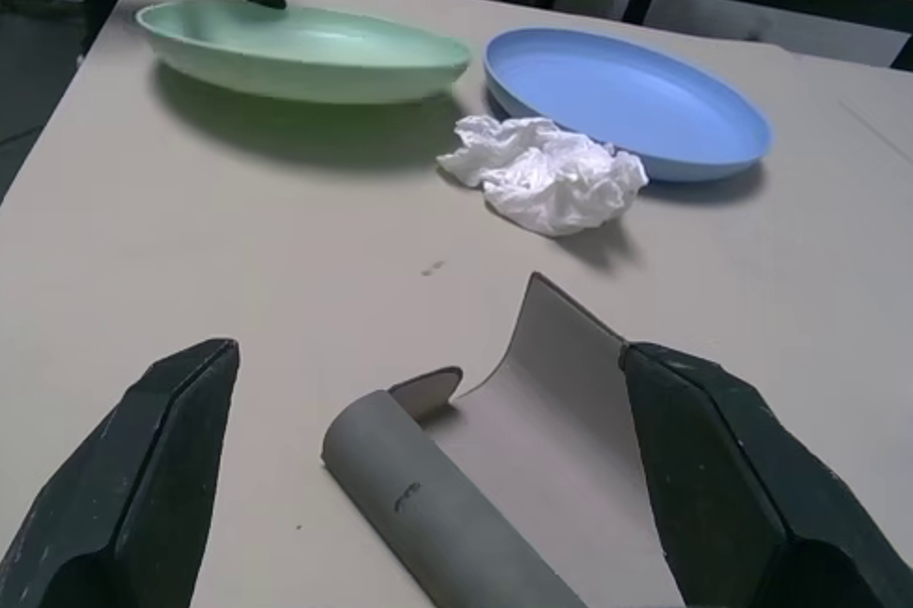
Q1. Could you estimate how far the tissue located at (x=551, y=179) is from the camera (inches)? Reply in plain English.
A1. Relative to the camera, the tissue located at (x=551, y=179) sits at a depth of 14.3 inches.

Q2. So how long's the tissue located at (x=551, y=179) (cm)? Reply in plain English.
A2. From one end to the other, the tissue located at (x=551, y=179) is roughly 8.8 centimetres.

